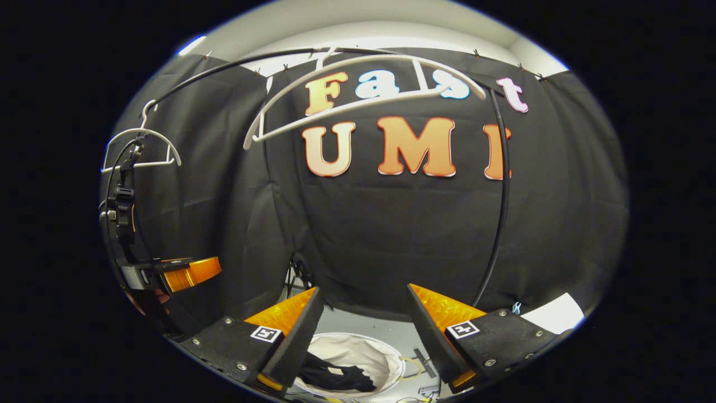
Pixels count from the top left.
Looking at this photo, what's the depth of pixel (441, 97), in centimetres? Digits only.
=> 64.5
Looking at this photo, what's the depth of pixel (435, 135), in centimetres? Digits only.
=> 69.3
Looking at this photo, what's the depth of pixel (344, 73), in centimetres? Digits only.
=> 83.2
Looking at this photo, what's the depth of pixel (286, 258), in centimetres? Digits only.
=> 96.8
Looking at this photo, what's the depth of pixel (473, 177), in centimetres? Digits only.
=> 65.5
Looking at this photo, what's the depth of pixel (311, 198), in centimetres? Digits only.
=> 95.7
